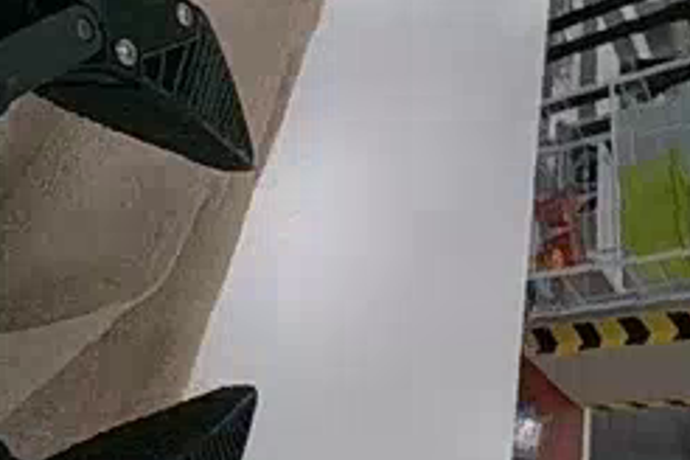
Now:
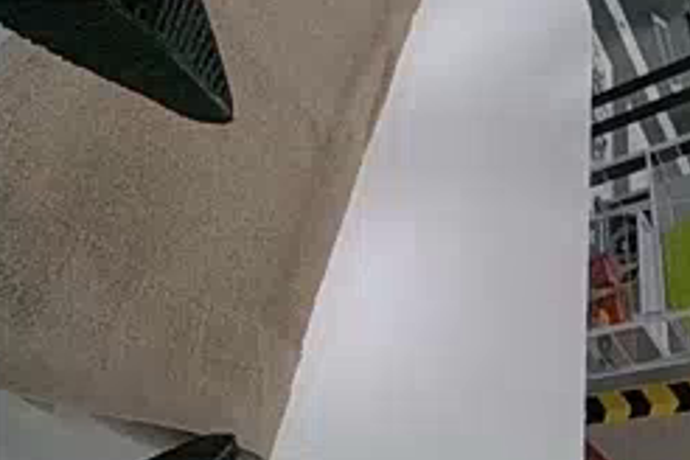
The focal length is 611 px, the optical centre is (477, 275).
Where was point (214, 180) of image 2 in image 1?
[32, 285]
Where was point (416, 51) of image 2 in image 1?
[325, 41]
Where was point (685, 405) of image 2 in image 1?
[634, 339]
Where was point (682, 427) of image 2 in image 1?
[631, 359]
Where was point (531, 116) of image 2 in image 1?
[471, 91]
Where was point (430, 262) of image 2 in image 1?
[336, 300]
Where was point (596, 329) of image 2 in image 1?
[548, 271]
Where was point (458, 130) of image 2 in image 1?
[378, 129]
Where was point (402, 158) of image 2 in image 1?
[303, 183]
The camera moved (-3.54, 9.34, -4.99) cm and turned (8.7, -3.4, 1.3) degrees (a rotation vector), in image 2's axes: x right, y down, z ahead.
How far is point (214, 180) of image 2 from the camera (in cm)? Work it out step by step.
Match in image 1: (32, 285)
Lens distortion: small
Corrected for the turn = (32, 285) rotated by (-8.7, 3.4, -1.3) degrees = (81, 386)
Parallax in y = 386 − 180 = 206 px
Pixels from centre = 386 − 275 = 111 px
Depth = (focal length × move down − pixels from centre × move ahead) / parallax = (611 × 9.34 − 111 × (-4.99)) / 206 = (5706.74 − (-553.89)) / 206 = 6260.63 / 206 = 30.4 cm
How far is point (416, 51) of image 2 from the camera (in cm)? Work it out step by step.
Match in image 1: (325, 41)
Lens distortion: small
Corrected for the turn = (325, 41) rotated by (-8.7, 3.4, -1.3) degrees = (365, 147)
Parallax in y = 147 − 51 = 96 px
Pixels from centre = 147 − 275 = -128 px
Depth = (focal length × move down − pixels from centre × move ahead) / parallax = (611 × 9.34 − (-128) × (-4.99)) / 96 = (5706.74 − 638.72) / 96 = 5068.02 / 96 = 52.8 cm
